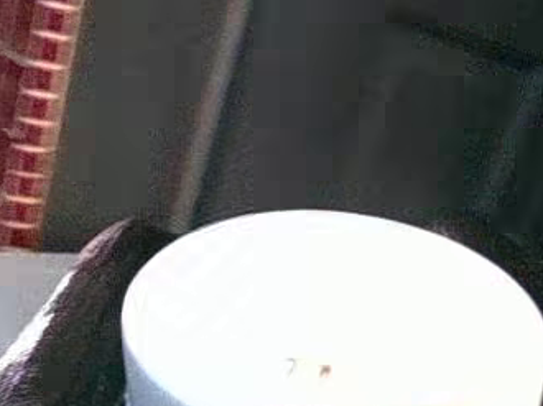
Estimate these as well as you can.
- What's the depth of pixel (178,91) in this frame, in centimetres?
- Roughly 46.7 cm
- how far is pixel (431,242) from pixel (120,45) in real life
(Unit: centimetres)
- Roughly 39.2 cm
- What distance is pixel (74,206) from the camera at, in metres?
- Roughly 0.463 m
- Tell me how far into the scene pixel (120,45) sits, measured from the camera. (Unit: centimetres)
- Roughly 43.3 cm
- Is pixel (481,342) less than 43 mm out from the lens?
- No
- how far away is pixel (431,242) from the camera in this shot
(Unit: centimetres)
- Roughly 7.4 cm
